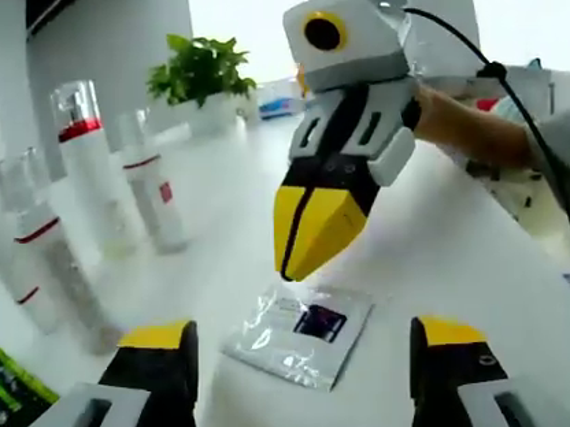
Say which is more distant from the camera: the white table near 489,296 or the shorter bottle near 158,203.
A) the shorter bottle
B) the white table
A)

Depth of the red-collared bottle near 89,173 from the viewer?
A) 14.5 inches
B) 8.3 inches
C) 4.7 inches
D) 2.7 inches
B)

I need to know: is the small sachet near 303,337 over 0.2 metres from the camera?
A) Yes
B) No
B)

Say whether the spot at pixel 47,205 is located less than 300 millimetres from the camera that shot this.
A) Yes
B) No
A)

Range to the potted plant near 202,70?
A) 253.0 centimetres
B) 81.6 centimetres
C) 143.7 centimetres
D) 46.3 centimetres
B)

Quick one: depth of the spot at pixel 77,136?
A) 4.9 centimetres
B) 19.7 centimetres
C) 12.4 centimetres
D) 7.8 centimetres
B)

